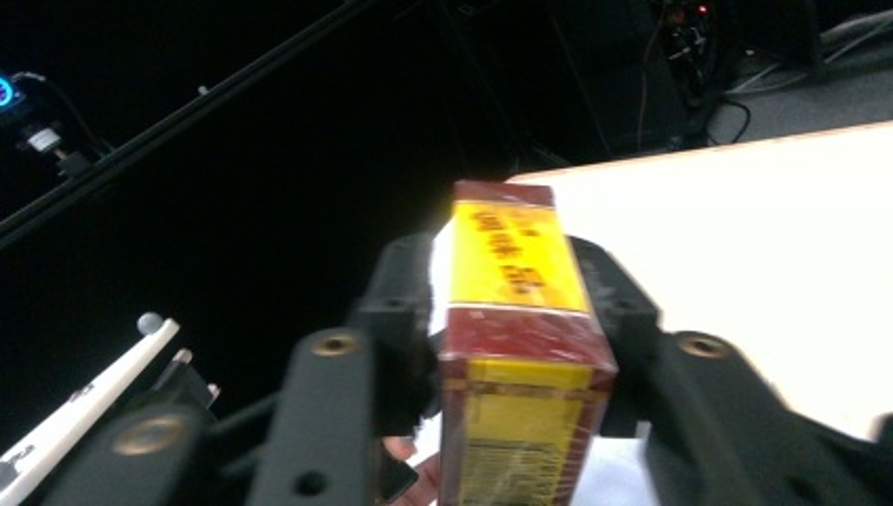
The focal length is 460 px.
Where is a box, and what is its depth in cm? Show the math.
Location: (521, 422)
Endpoints: (443, 343), (607, 343)
Apparent size = 607 - 443 = 164 px
Physical size: about 2.5 cm
Depth = focal length * physical size / apparent size = 460 * 2.5 / 164 = 7.0 cm
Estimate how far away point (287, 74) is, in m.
1.134
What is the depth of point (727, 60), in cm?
180.9
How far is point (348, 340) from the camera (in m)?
0.071
